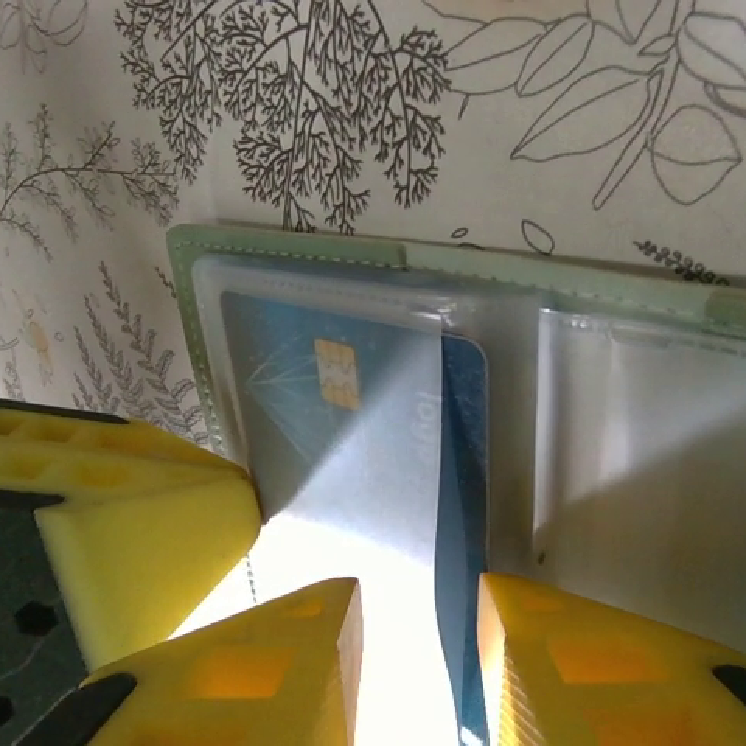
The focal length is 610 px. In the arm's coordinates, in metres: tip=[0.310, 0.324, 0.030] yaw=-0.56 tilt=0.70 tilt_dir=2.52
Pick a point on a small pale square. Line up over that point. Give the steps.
Small pale square: pixel (334, 358)
Spot straight below the gripper: (444, 582)
Error right in the image ≈ -0.020 m
Error up in the image ≈ 0.035 m
Image right, in the arm's axes = (cos(yaw), sin(yaw)) = (cos(-0.56), sin(-0.56)) = (0.847, -0.531)
Image up, in the arm's axes = (-sin(yaw), cos(yaw)) = (0.531, 0.847)
Move = error right × image right + error up × image up = -0.020 × (0.847, -0.531) + 0.035 × (0.531, 0.847) = (0.002, 0.040) m
Target = tip + move = (0.310, 0.324) + (0.002, 0.040) = (0.312, 0.364) m
Distance to move = √(0.002² + 0.040²) = 0.040 m
Lined up before the move (within 0.02 m)? 0.040 ≥ 0.02, so no
